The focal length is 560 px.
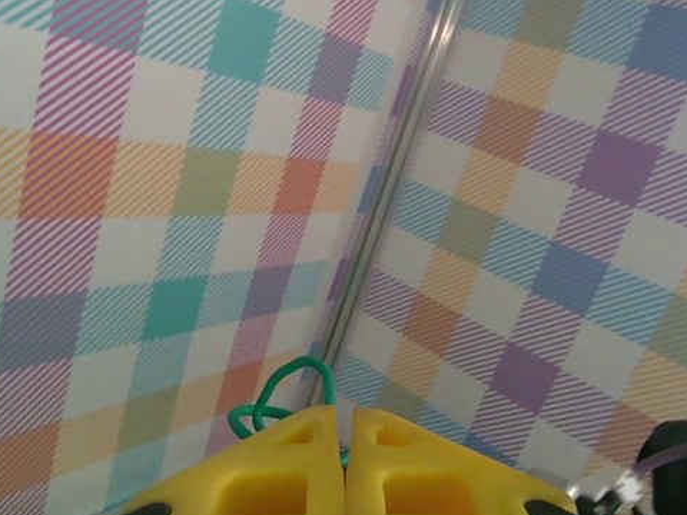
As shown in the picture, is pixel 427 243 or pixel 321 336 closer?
pixel 427 243

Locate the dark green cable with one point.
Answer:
(268, 389)

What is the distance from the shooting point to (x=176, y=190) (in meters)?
0.660

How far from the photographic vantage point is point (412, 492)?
0.242 feet

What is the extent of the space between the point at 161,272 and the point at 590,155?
0.617 meters

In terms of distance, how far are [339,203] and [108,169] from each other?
1.414ft

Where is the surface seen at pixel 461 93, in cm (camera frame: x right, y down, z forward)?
(19.4, -27.0, 91.2)

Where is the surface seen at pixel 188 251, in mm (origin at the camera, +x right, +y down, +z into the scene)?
(-198, -9, 717)

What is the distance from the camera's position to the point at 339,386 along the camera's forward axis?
110.6cm

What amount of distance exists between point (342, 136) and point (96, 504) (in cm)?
63.3

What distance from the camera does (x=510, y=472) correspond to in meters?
0.072

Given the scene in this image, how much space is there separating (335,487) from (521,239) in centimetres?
85.8

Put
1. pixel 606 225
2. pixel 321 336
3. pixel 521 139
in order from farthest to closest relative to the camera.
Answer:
pixel 321 336, pixel 521 139, pixel 606 225

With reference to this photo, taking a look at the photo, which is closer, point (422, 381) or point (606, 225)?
point (606, 225)

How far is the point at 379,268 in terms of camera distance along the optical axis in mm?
1034

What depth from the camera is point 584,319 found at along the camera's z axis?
0.834 metres

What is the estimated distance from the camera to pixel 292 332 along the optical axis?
99.6cm

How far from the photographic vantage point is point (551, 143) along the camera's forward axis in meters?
0.837
